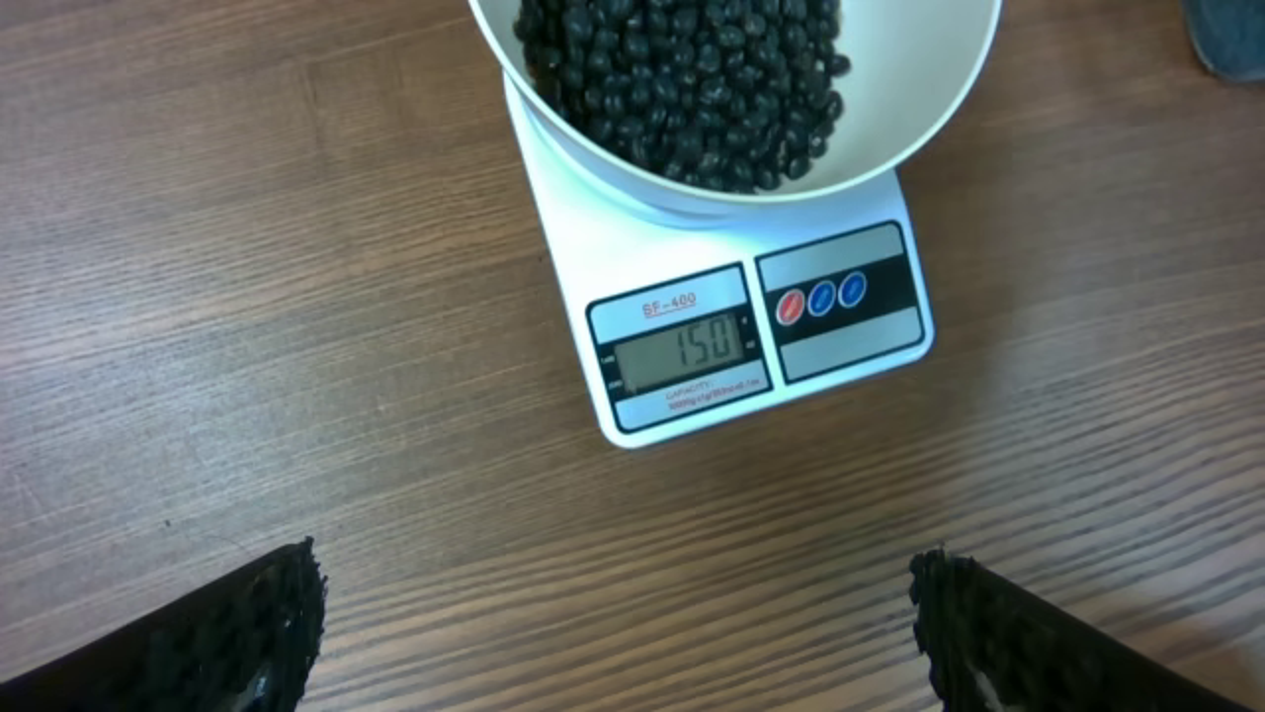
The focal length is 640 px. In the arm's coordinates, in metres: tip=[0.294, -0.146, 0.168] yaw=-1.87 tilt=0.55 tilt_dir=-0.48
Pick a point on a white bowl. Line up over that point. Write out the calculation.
White bowl: at (916, 42)
Where the gripper would land: (586, 471)
Error right in the image ≈ 0.111 m
Error up in the image ≈ 0.156 m
Image right, in the arm's axes = (cos(yaw), sin(yaw)) = (cos(-1.87), sin(-1.87)) = (-0.295, -0.956)
Image up, in the arm's axes = (-sin(yaw), cos(yaw)) = (0.956, -0.295)
Move = error right × image right + error up × image up = 0.111 × (-0.295, -0.956) + 0.156 × (0.956, -0.295) = (0.116, -0.152) m
New position = tip + move = (0.294, -0.146) + (0.116, -0.152) = (0.410, -0.298) m
Distance to move = √(0.116² + (-0.152)²) = 0.191 m
Lined up to begin with (within 0.02 m)? 0.191 ≥ 0.02, so no
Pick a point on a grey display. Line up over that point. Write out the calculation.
Grey display: at (696, 347)
Where the gripper would land: (586, 471)
Error right in the image ≈ 0.044 m
Error up in the image ≈ 0.052 m
Image right, in the arm's axes = (cos(yaw), sin(yaw)) = (cos(-1.87), sin(-1.87)) = (-0.295, -0.956)
Image up, in the arm's axes = (-sin(yaw), cos(yaw)) = (0.956, -0.295)
Move = error right × image right + error up × image up = 0.044 × (-0.295, -0.956) + 0.052 × (0.956, -0.295) = (0.037, -0.057) m
New position = tip + move = (0.294, -0.146) + (0.037, -0.057) = (0.331, -0.203) m
Distance to move = √(0.037² + (-0.057)²) = 0.068 m
Lined up to begin with (within 0.02 m)? 0.068 ≥ 0.02, so no
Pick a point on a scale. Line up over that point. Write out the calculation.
Scale: at (740, 315)
Where the gripper would land: (586, 471)
Error right in the image ≈ 0.061 m
Error up in the image ≈ 0.066 m
Image right, in the arm's axes = (cos(yaw), sin(yaw)) = (cos(-1.87), sin(-1.87)) = (-0.295, -0.956)
Image up, in the arm's axes = (-sin(yaw), cos(yaw)) = (0.956, -0.295)
Move = error right × image right + error up × image up = 0.061 × (-0.295, -0.956) + 0.066 × (0.956, -0.295) = (0.045, -0.078) m
New position = tip + move = (0.294, -0.146) + (0.045, -0.078) = (0.339, -0.224) m
Distance to move = √(0.045² + (-0.078)²) = 0.090 m
Lined up to begin with (within 0.02 m)? 0.090 ≥ 0.02, so no
